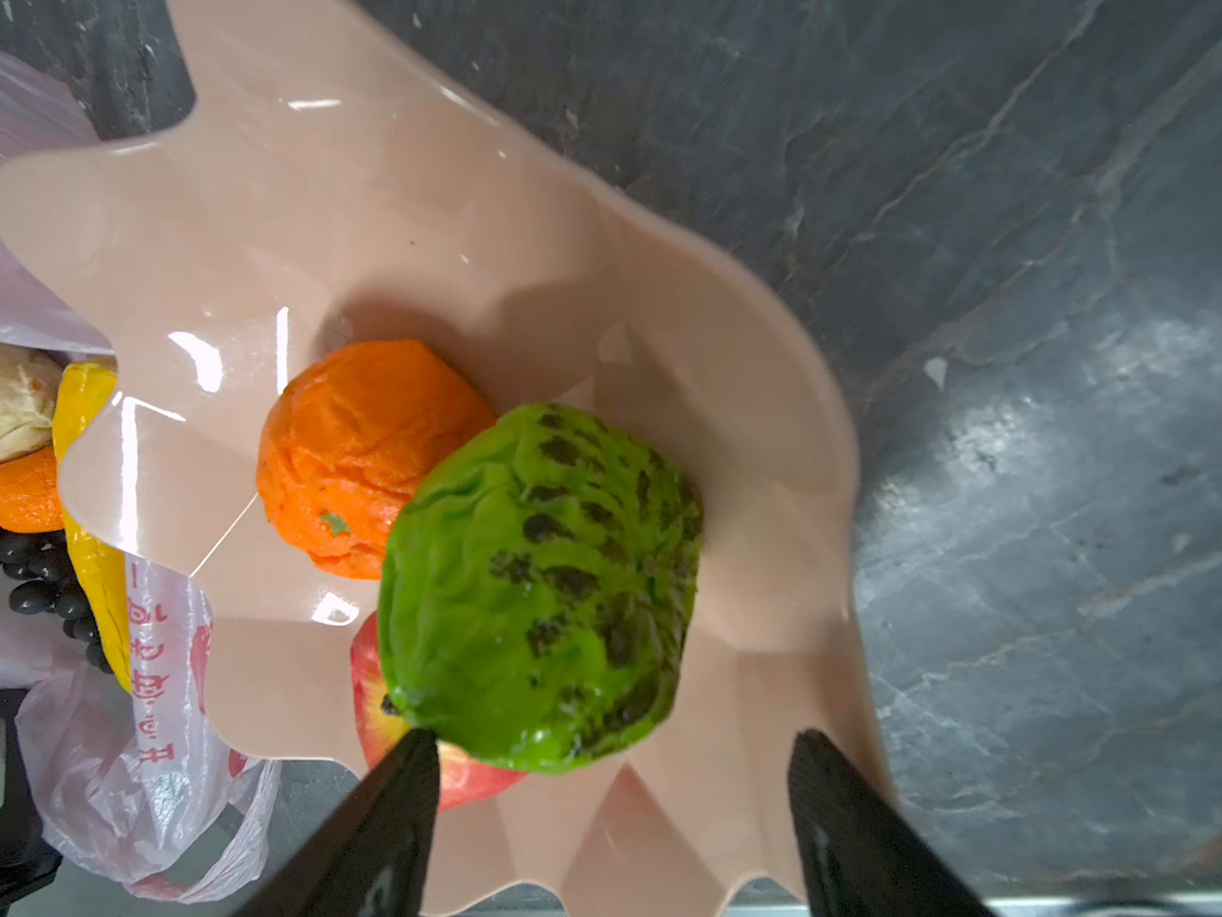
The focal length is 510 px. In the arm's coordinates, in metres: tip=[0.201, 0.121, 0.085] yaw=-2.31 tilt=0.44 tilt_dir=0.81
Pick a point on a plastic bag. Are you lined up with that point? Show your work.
Plastic bag: pixel (112, 740)
Going straight down, the gripper lands at: (612, 753)
Error right in the image ≈ -0.335 m
Error up in the image ≈ -0.193 m (measured parallel to the ground, though from here the point appears above the landing spot)
Image right, in the arm's axes = (cos(yaw), sin(yaw)) = (cos(-2.31), sin(-2.31)) = (-0.674, -0.739)
Image up, in the arm's axes = (-sin(yaw), cos(yaw)) = (0.739, -0.674)
Move = error right × image right + error up × image up = -0.335 × (-0.674, -0.739) + (-0.193) × (0.739, -0.674) = (0.083, 0.378) m
New position = tip + move = (0.201, 0.121) + (0.083, 0.378) = (0.284, 0.499) m
Length of the move = √(0.083² + 0.378²) = 0.387 m
Lined up (within 0.02 m)? 0.387 ≥ 0.02, so no
